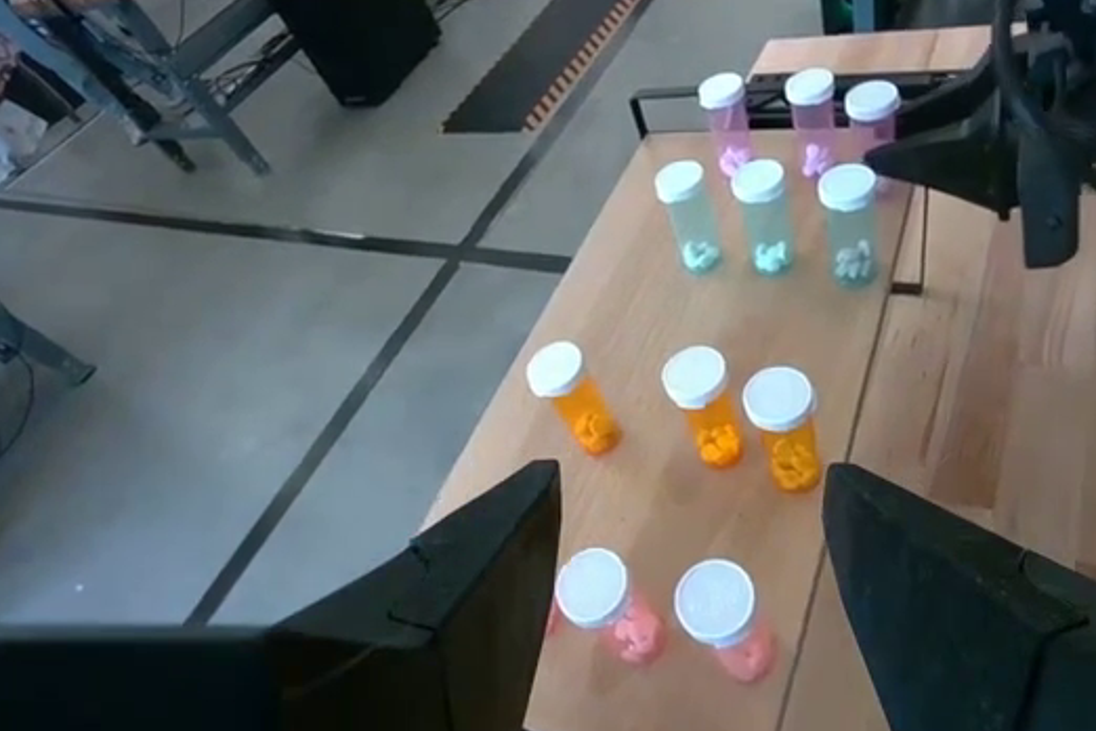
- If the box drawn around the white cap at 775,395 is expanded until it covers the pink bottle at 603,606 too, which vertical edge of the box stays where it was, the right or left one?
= right
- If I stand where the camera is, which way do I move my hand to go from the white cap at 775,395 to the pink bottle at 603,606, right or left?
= left
